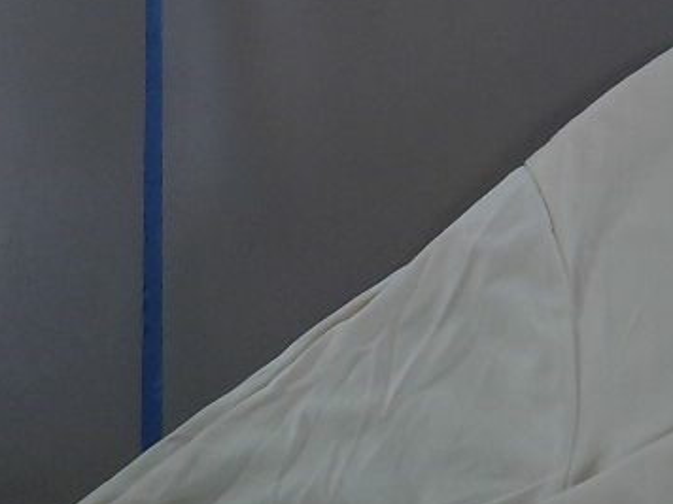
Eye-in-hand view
How far would I have to move to get from pixel (x=632, y=463) to pixel (x=373, y=384) in a straight line in inches? 4 inches
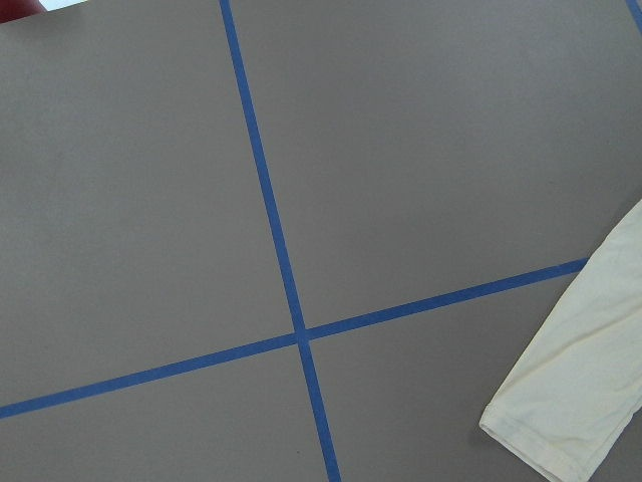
How far would I have to move to get from pixel (x=188, y=376) to pixel (x=349, y=277) in a straight line in inches? 7 inches
